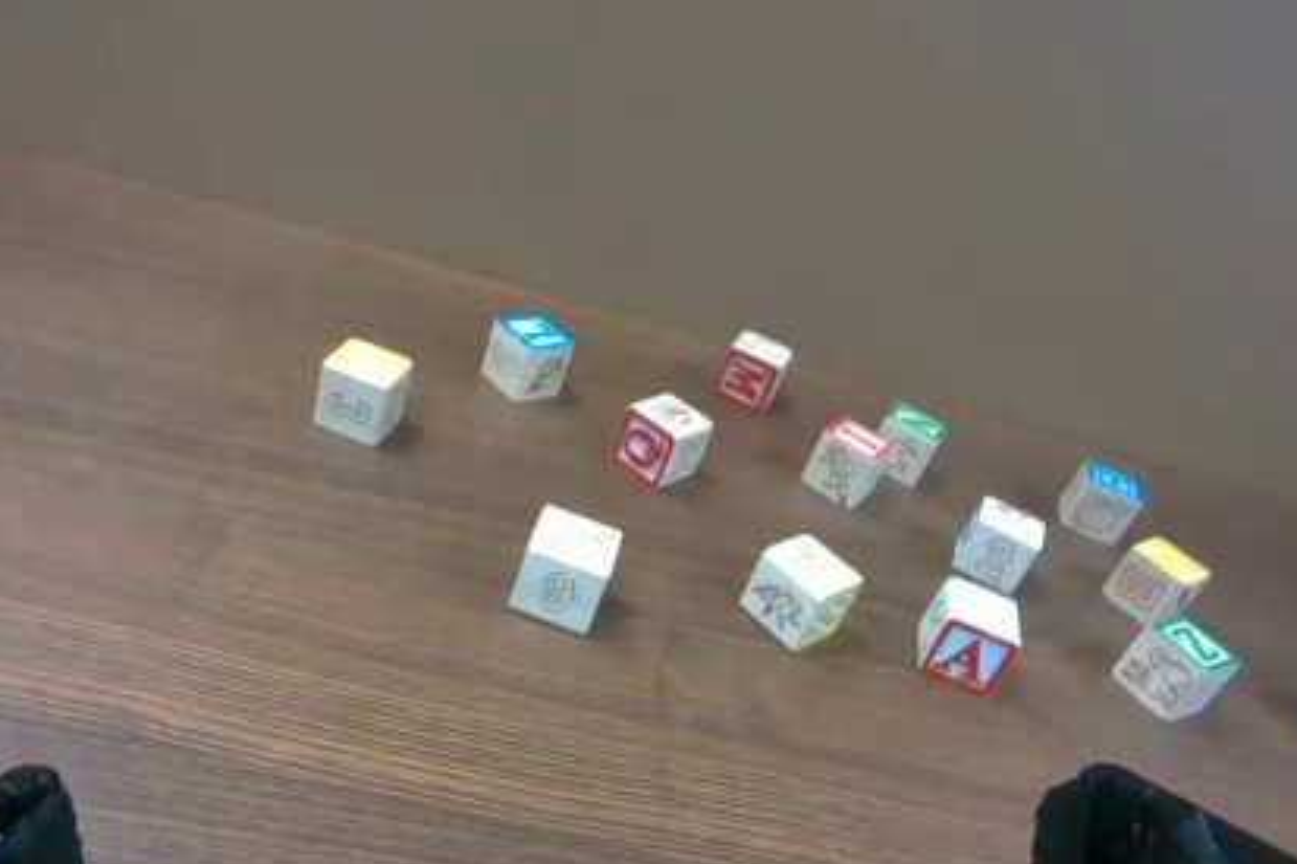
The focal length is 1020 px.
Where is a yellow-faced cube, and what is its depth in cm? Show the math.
Pixel: (1157, 579)
Edges: (1133, 613), (1180, 550)
Apparent span = sqrt((1180 - 1133)**2 + (613 - 550)**2) = 79 px
Actual span ~ 3.7 cm
Distance = focal length * actual span / apparent span = 1020 * 3.7 / 79 = 47.8 cm
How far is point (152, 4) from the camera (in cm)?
53.6
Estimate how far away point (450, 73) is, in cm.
55.3
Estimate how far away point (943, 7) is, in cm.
52.9
